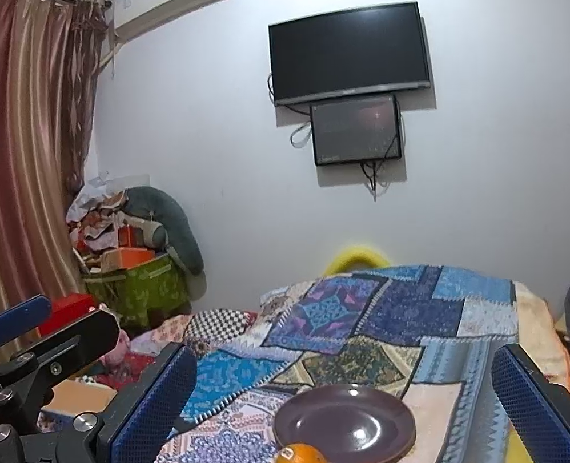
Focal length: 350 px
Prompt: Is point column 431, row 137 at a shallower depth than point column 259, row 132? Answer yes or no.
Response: Yes.

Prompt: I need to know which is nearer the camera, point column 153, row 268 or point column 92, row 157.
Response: It's point column 153, row 268.

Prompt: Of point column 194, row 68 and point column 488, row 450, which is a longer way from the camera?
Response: My answer is point column 194, row 68.

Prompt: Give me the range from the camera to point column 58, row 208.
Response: Estimated at 1.71 m.

